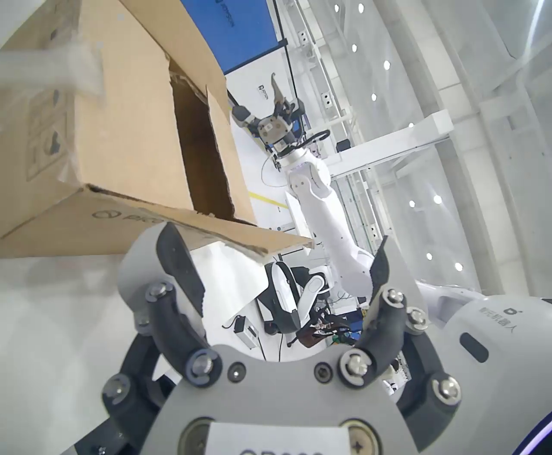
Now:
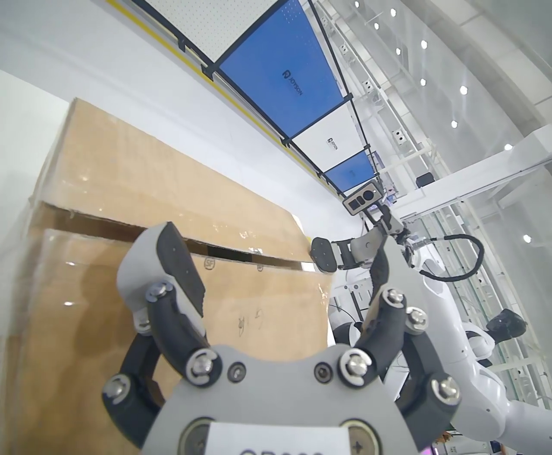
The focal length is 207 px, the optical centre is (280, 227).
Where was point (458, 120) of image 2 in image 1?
[377, 94]
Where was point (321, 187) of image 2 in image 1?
[249, 138]
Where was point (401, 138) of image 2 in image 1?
[328, 102]
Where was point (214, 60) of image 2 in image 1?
out of view
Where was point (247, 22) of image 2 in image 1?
out of view
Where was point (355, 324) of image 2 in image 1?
[276, 262]
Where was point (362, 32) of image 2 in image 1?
out of view
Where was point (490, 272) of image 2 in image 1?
[382, 228]
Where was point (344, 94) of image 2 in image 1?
[279, 38]
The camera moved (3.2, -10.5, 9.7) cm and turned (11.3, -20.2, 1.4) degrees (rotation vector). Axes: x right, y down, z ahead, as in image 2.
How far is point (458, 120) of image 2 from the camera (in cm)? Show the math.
Same point in image 1: (377, 94)
Lens distortion: too large to triangulate
Depth ≈ 668.3 cm
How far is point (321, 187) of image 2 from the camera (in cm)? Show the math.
Same point in image 1: (249, 138)
Lens distortion: small
Corrected for the turn = (249, 138) rotated by (-11.3, 20.2, -1.4) degrees = (321, 183)
Disparity in y = 183 - 187 = -4 px, too small to triangulate
Depth ≈ 413.6 cm
